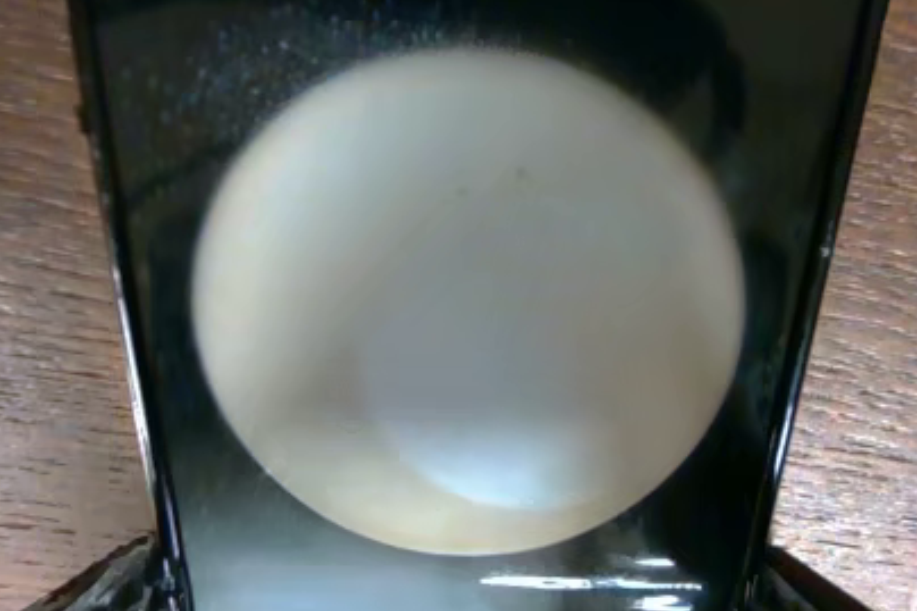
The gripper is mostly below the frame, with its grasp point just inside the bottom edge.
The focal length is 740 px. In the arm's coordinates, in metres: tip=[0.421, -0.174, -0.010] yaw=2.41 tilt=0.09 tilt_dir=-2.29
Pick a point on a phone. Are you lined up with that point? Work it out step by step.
Phone: pixel (716, 5)
Going straight down, the gripper lands at: (466, 582)
Offset right in the picture ≈ 0.023 m
Offset up in the picture ≈ 0.068 m
Picture right, in the arm's axes = (cos(yaw), sin(yaw)) = (cos(2.41), sin(2.41)) = (-0.744, 0.668)
Picture up, in the arm's axes = (-sin(yaw), cos(yaw)) = (-0.668, -0.744)
Move = offset right * picture right + offset up * picture up = 0.023 * (-0.744, 0.668) + 0.068 * (-0.668, -0.744) = (-0.063, -0.035) m
Goal = tip + move = (0.421, -0.174) + (-0.063, -0.035) = (0.358, -0.209) m
Length of the move = sqrt((-0.063)^2 + (-0.035)^2) = 0.072 m
Lined up (within 0.02 m)? 0.072 >= 0.02, so no
